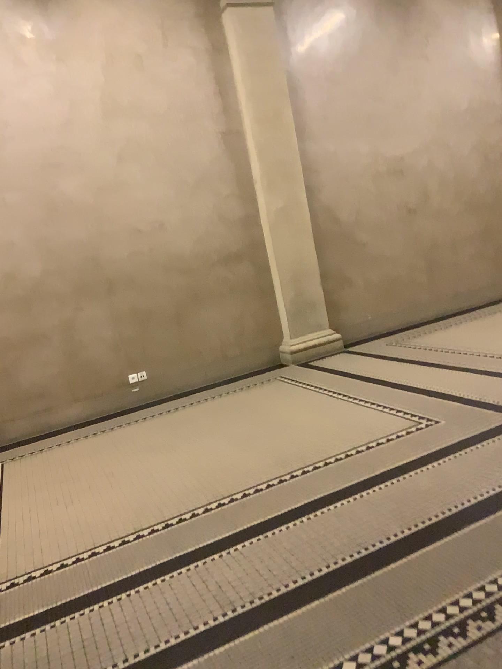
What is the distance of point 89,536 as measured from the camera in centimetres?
307

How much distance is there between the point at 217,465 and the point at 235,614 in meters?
1.65

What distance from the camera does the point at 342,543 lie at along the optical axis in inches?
98.1

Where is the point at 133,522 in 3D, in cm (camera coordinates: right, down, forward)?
(-66, 110, 313)

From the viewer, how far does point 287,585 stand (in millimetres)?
2268

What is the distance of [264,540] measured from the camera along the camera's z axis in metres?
2.66

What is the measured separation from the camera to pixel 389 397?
4.56 m

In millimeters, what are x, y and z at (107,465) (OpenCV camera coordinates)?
(-1069, 1035, 4172)

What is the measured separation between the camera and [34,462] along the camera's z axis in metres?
4.60

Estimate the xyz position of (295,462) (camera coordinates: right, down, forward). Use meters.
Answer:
(0.29, 0.87, 3.56)

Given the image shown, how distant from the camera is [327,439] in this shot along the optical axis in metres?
3.87

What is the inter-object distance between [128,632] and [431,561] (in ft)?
4.05

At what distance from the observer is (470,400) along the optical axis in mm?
4105

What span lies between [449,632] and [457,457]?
1.42 m

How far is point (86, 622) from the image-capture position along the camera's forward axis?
229cm

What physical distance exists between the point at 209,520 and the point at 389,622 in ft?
4.11
